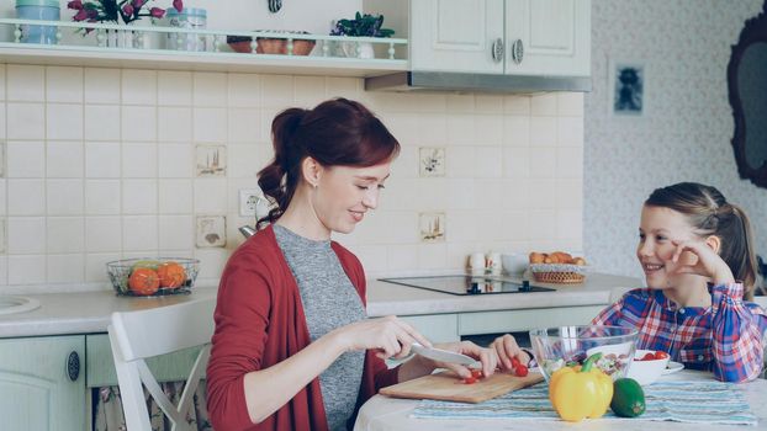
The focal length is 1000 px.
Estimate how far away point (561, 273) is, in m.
3.352
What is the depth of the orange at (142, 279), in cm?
290.6
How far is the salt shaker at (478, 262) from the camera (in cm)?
354.9
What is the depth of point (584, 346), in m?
1.738
